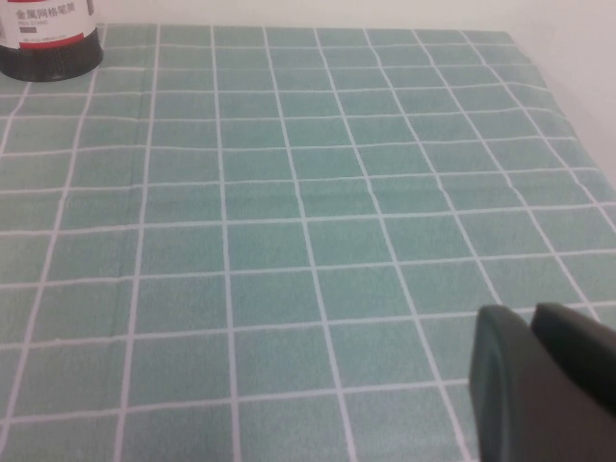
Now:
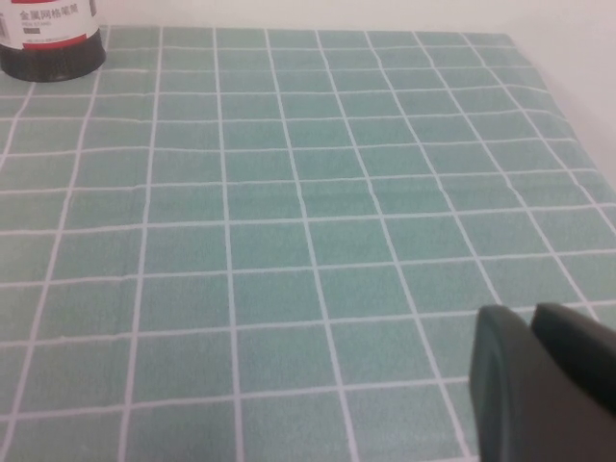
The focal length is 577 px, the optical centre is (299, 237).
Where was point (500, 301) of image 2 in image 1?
[500, 302]
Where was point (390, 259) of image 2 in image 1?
[389, 259]
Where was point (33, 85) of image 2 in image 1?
[29, 84]
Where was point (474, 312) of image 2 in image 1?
[475, 313]
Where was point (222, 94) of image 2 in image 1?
[220, 92]
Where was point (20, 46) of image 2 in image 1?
[17, 46]
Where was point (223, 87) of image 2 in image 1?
[221, 85]
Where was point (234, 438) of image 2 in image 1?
[231, 442]
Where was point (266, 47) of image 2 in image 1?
[264, 45]
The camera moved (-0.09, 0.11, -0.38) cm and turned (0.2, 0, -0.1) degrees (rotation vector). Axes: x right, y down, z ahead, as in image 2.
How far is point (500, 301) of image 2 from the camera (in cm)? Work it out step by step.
Match in image 1: (500, 302)
Lens distortion: small
With the camera's turn undone = (500, 302) rotated by (-0.2, 0, 0.1) degrees = (500, 304)
Parallax in y = 304 - 301 = 3 px, too small to triangulate
Depth by eye ≈ 32.6 cm
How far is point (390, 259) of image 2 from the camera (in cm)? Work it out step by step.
Match in image 1: (389, 259)
Lens distortion: small
With the camera's turn undone = (389, 259) rotated by (-0.2, 0, 0.1) degrees = (389, 261)
Parallax in y = 261 - 259 = 2 px, too small to triangulate
Depth by eye ≈ 34.4 cm
